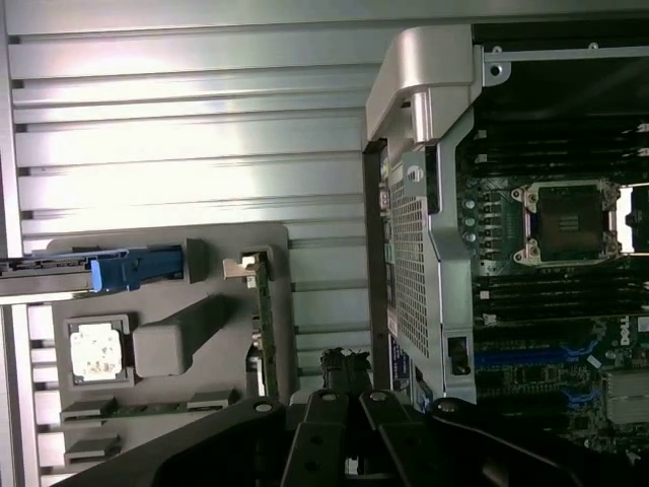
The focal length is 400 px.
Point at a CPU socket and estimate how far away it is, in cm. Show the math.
Location: (569, 215)
Opposite edges: (523, 224), (614, 221)
Span in the image = √((614 - 523)² + (224 - 221)²) = 91 px
True span ≈ 8.1 cm
Distance = focal length × true span / span in the image = 400 × 8.1 / 91 = 35.6 cm
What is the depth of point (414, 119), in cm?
21.2
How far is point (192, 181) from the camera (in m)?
0.366
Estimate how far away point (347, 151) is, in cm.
36.6
